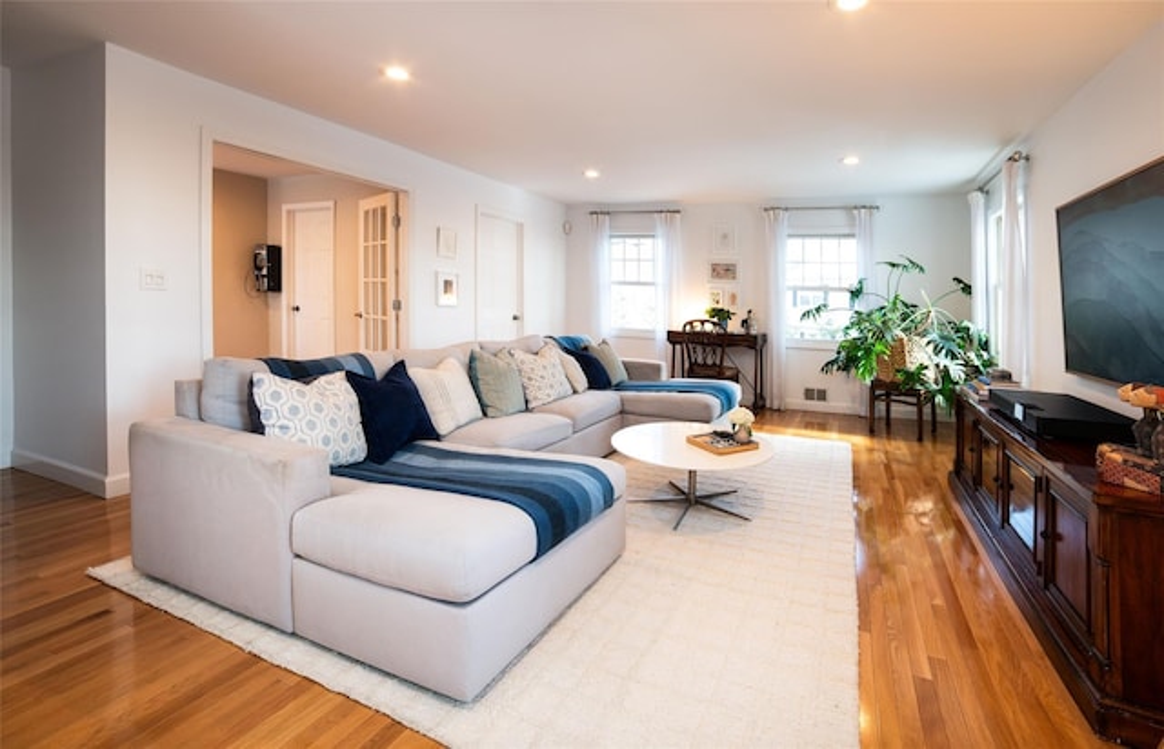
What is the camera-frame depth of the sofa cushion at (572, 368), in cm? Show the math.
Edge pixels: (556, 347), (579, 393)
Actual size across the line of sight ≈ 40.2 cm
Size in pixels = √((579 − 556)² + (393 − 347)²) = 51 px
Focal length ≈ 600 px
Depth = focal length × actual size / size in pixels = 600 × 40.2 / 51 = 472.9 cm
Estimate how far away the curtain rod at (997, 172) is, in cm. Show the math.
Edge pixels: (974, 189), (1029, 152)
Actual size across the line of sight ≈ 44.9 cm
Size in pixels = √((1029 − 974)² + (189 − 152)²) = 66 px
Depth = focal length × actual size / size in pixels = 600 × 44.9 / 66 = 408.2 cm
